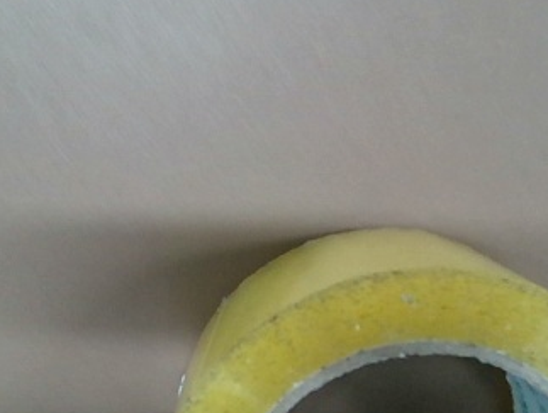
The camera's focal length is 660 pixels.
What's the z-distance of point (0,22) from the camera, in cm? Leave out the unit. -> 15.5
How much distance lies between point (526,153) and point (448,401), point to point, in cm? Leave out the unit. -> 6.6
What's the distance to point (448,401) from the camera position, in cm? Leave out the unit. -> 17.2
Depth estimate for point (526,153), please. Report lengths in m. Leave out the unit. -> 0.168
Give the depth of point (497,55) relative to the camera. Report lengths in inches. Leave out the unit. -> 6.4
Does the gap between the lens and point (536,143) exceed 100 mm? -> Yes
